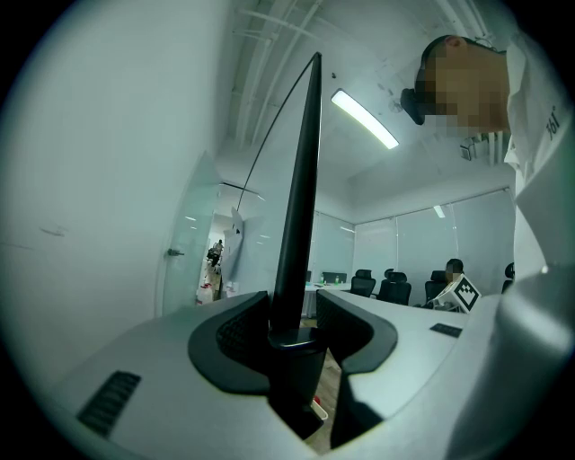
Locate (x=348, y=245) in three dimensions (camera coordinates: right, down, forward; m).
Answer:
(1.518, 0.477, 3.276)

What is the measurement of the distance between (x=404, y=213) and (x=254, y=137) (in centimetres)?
343.2

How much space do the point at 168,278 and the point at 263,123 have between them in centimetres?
283.7

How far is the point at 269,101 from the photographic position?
173.1cm

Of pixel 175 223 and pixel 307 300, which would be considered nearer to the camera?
pixel 175 223

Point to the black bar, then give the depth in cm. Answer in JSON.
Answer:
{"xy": [300, 197], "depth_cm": 10.6}

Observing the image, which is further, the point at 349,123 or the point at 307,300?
the point at 307,300

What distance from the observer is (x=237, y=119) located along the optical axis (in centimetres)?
190.9

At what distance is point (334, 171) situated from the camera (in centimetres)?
338.0

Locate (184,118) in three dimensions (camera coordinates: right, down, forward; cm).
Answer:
(-90.4, -95.0, 81.0)

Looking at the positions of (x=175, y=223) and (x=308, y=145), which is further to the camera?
(x=175, y=223)

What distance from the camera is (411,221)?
2.178m

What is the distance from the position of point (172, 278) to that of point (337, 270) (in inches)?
121.89

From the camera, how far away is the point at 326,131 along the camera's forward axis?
215.3 centimetres

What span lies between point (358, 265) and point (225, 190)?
3.467 m

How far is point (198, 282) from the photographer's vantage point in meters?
2.046

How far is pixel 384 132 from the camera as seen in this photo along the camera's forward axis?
1.309m

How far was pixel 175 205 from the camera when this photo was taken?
115.3cm
